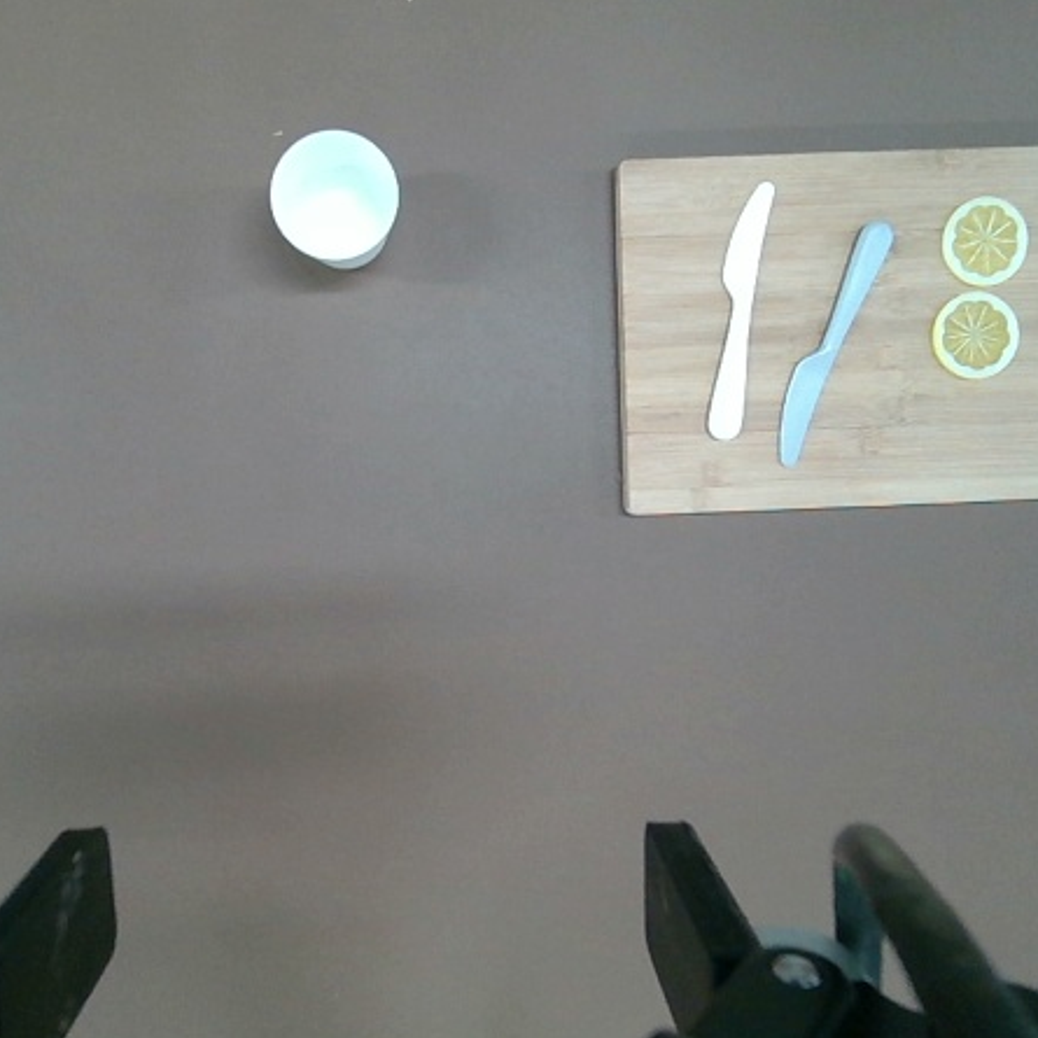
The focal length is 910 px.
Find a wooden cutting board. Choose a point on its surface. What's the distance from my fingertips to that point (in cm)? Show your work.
Where the fingertips would meet: pixel (377, 838), depth ≈ 16.4 cm
Wooden cutting board: pixel (859, 327), depth ≈ 60.9 cm
Forward = object depth - fingertip depth = 60.9 - 16.4 = 44.5 cm
Right of the fingertips ≈ 29.7 cm
Down from the fingertips ≈ -18.3 cm
Distance = sqrt(forward^2 + right^2 + down^2) = sqrt(44.5^2 + 29.7^2 + (-18.3)^2) = 56.5 cm
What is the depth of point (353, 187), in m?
0.552
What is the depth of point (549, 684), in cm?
63.7
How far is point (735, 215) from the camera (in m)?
0.603
